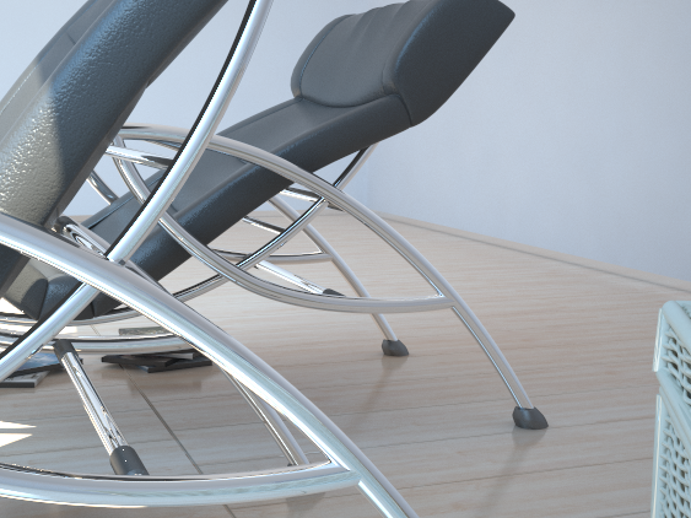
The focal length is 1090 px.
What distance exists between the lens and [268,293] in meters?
2.17

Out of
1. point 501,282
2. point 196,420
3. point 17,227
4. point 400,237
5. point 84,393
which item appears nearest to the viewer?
point 17,227

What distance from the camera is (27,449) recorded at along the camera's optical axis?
87.8 inches

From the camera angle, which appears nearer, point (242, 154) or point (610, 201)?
point (242, 154)

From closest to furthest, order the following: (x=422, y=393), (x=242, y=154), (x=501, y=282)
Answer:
(x=242, y=154) → (x=422, y=393) → (x=501, y=282)

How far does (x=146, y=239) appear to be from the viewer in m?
2.14

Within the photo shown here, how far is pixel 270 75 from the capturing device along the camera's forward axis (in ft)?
23.3

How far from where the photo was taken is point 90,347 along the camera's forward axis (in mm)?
1843

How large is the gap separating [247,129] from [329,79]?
25 cm

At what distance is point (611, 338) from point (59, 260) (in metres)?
2.60

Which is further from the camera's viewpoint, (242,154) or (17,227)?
(242,154)

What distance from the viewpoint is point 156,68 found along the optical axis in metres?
1.13

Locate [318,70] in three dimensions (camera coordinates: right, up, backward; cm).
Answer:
(-7, 48, -275)

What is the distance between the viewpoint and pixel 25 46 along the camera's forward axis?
6548 millimetres

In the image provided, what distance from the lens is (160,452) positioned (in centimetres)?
222

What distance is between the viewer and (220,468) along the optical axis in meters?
2.13

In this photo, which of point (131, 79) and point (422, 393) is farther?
point (422, 393)

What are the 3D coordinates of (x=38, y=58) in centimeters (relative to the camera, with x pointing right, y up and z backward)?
(-47, 31, -167)

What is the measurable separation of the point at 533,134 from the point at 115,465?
4400 mm

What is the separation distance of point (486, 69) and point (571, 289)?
1830mm

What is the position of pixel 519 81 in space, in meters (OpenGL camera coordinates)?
(0.87, 0.89, -5.46)

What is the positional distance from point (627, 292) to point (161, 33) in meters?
3.42

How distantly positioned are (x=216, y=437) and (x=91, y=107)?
1.34 meters
